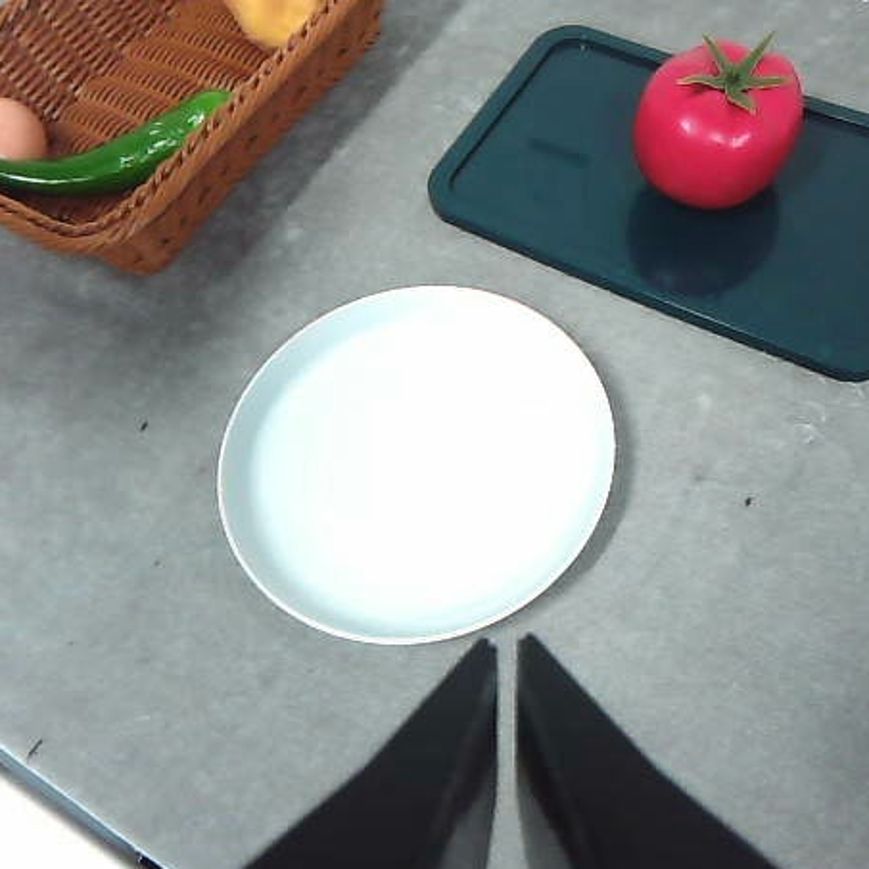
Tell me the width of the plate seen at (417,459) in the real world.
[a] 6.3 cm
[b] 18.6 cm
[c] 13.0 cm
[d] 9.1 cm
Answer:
[b]
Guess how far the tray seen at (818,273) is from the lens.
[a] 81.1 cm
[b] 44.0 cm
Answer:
[b]
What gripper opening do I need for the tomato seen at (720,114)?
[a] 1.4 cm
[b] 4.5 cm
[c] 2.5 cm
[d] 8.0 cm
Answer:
[d]
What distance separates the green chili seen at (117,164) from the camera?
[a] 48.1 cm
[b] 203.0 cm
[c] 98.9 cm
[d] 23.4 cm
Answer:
[a]
